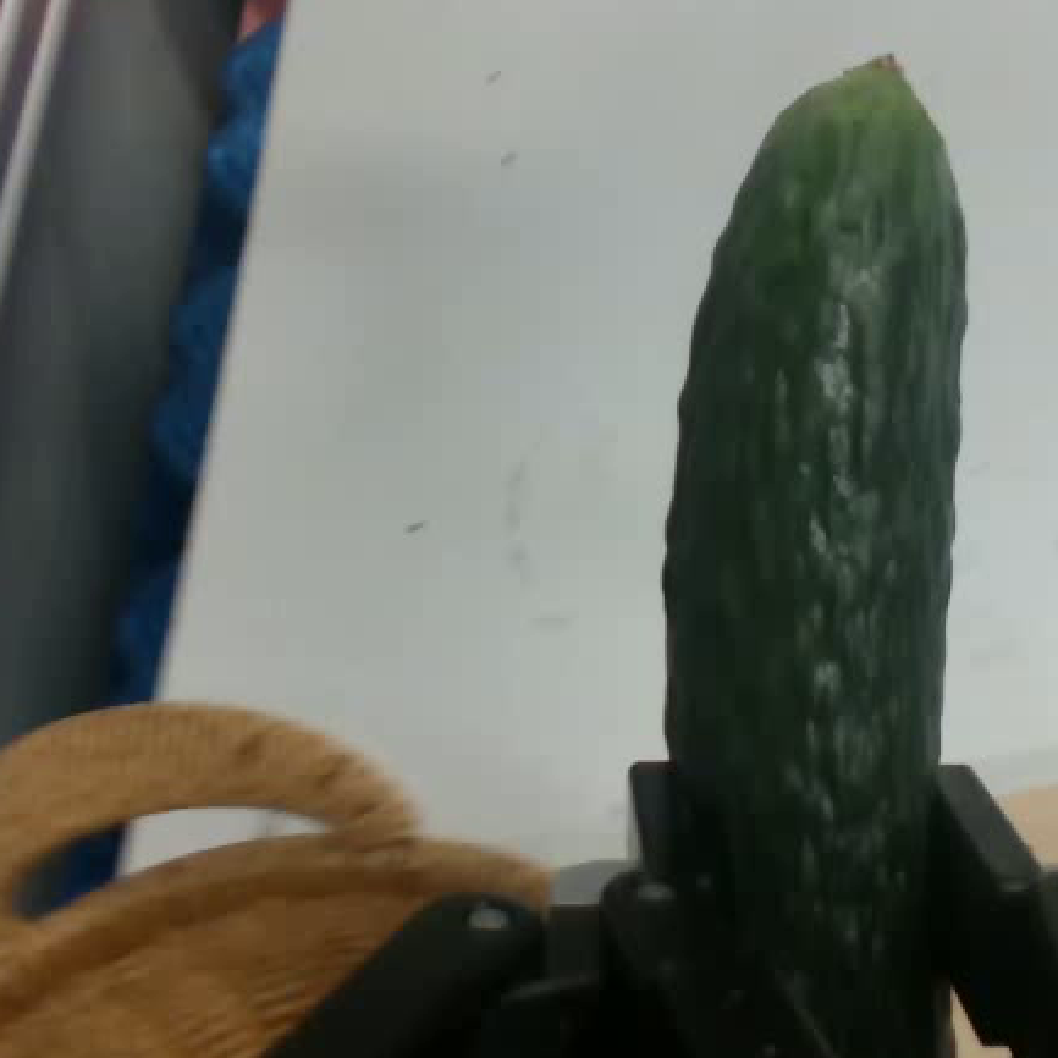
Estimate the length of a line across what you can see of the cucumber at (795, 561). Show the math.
Real size ≈ 3.1 cm
Edge pixels: (668, 558), (949, 566)
Apparent size = √((949 - 668)² + (566 - 558)²) = 281 px
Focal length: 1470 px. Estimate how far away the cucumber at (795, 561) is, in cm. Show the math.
Distance = focal length × real size / apparent size = 1470 × 3.1 / 281 = 16.2 cm
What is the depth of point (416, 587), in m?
0.447
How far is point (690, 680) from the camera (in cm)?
16.4
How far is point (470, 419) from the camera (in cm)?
46.4
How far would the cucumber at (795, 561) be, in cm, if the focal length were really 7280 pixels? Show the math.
Distance = focal length × real size / apparent size = 7280 × 3.1 / 281 = 80.3 cm
